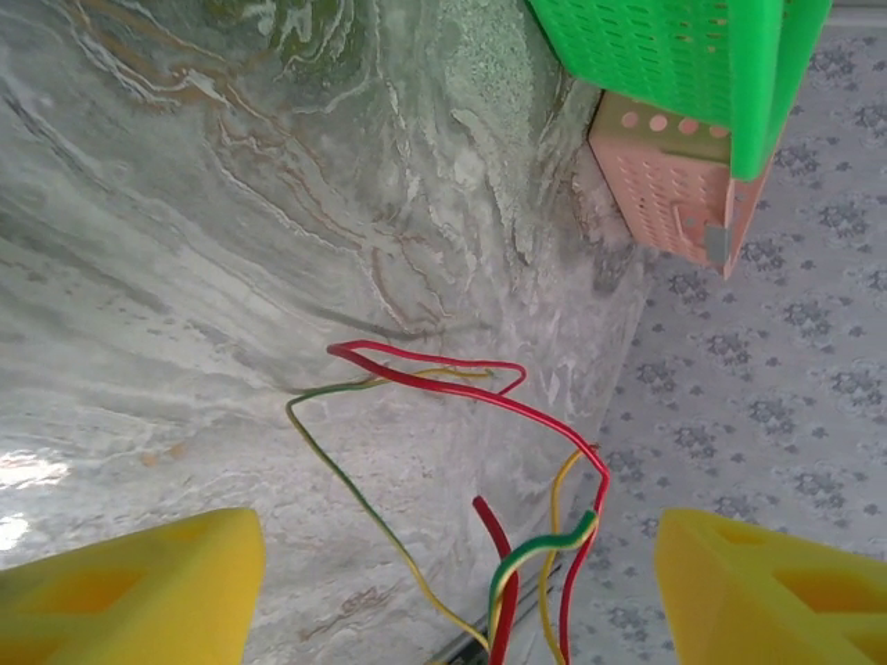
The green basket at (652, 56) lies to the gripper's right.
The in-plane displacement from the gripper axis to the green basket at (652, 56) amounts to 0.067 m to the right and 0.078 m up.
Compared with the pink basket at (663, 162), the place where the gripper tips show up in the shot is lower.
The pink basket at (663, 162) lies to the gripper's right.
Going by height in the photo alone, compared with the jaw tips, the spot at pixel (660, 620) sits lower.
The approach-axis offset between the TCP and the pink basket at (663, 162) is 0.240 m.
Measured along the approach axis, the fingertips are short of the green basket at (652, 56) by 0.142 m.
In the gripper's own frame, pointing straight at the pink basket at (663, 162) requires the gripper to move up.
